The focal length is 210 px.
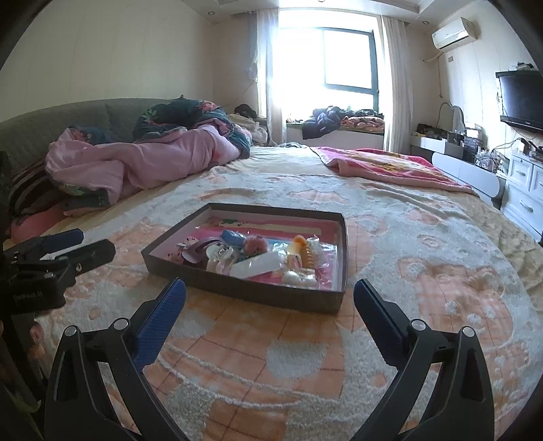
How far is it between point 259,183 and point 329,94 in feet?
9.752

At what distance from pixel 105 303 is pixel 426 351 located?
1.116 ft

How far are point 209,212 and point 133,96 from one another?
1.793 m

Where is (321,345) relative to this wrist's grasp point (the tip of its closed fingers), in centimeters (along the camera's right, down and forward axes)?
(5.2, 8.7, 4.9)

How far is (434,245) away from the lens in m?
0.327

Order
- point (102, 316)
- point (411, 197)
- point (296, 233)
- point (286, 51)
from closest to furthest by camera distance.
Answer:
point (102, 316), point (296, 233), point (411, 197), point (286, 51)

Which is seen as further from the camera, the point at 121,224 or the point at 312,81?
the point at 312,81

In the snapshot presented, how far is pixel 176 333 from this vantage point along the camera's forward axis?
0.629 ft

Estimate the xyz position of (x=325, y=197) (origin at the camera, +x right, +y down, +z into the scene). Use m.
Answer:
(0.161, -0.073, 0.581)

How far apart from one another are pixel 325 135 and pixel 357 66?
155.4 cm

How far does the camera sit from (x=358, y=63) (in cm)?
245.3

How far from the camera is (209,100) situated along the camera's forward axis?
8.443ft

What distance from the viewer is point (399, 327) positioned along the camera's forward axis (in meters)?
0.063

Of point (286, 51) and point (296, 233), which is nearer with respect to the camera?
point (296, 233)

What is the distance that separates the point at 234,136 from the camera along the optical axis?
125.4 centimetres

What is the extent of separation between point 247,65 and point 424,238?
3075 millimetres

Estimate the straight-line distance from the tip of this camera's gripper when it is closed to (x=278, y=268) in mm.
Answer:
118

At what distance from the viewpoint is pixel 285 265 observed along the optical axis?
0.255 metres

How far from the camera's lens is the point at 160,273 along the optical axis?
0.283 metres

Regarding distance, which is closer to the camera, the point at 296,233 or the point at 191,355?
the point at 191,355

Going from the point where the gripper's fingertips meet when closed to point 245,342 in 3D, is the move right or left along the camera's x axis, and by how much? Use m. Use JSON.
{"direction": "left", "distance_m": 0.026}

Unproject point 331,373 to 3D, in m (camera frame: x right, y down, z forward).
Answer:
(0.056, 0.136, 0.145)

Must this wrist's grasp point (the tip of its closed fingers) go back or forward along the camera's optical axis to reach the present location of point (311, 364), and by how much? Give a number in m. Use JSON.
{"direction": "forward", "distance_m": 0.029}

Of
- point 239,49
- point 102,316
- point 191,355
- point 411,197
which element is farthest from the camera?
point 239,49

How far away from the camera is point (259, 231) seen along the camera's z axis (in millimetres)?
409

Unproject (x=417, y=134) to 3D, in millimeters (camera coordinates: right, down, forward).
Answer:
(2016, -1207, 2118)

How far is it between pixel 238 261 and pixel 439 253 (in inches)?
14.65
